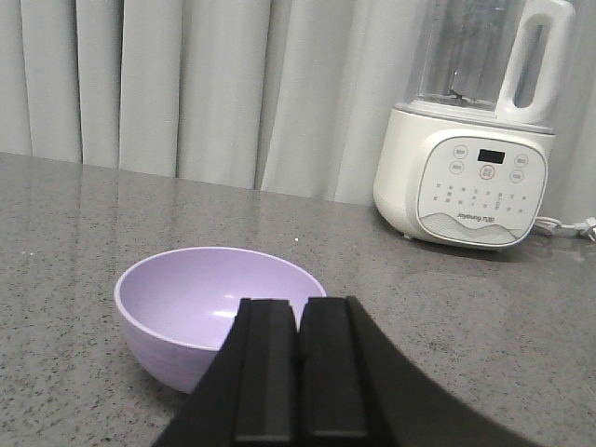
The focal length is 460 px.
Compare the depth of pixel (370, 346) and pixel (587, 346); which is closer to the camera?

Pixel (370, 346).

camera to pixel (558, 287) distance pls

Around 54.0 centimeters.

Let me know the depth of pixel (511, 90).

Around 59.5 centimeters.

Need to know how much deeper pixel (531, 69) is than pixel (150, 261).

Around 26.5 centimeters.

Kindly provide the distance between pixel (370, 346) and pixel (558, 287).

Around 54.0 centimeters.

please estimate depth for pixel (23, 223)

Around 50.1 centimeters.

